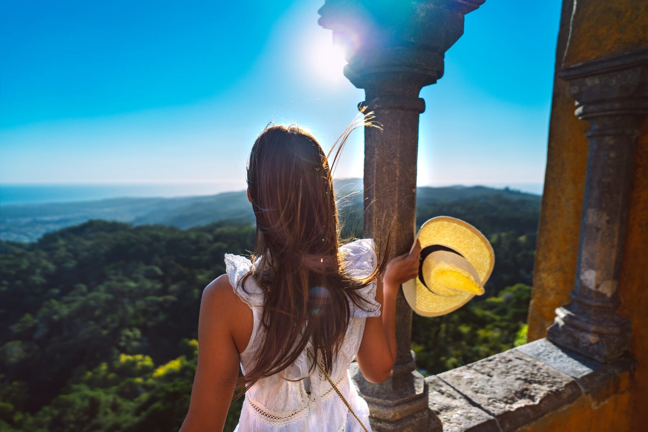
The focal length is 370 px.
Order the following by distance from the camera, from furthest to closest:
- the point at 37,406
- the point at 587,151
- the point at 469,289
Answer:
the point at 37,406, the point at 587,151, the point at 469,289

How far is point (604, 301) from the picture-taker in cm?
253

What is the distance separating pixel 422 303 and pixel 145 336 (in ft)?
31.0

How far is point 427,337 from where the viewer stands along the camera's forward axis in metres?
7.09

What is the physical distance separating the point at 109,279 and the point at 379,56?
37.6 feet

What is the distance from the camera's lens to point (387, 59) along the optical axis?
1.43 meters

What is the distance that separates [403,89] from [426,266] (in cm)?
73

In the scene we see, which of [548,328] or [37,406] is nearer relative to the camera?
[548,328]

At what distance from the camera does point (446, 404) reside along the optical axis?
201 cm

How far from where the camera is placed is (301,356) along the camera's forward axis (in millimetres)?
1015

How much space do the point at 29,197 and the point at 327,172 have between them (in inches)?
695

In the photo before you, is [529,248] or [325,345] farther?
[529,248]

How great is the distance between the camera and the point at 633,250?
2.53 meters

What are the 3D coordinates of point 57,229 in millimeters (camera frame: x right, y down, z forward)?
(-9709, 505, 13484)

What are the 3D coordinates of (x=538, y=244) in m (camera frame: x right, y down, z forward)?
(2.12, 0.28, 3.65)

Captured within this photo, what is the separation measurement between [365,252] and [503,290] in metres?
8.75

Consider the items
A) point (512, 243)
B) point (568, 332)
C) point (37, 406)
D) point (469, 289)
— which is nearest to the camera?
point (469, 289)

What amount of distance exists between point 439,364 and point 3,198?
12.2m

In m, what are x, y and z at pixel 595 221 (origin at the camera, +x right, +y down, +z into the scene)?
(1.83, 0.04, 2.49)

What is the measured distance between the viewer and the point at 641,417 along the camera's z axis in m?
2.54

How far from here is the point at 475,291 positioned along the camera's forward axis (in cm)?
144

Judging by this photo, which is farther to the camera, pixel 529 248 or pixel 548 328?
pixel 529 248

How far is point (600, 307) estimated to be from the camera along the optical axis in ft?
8.36
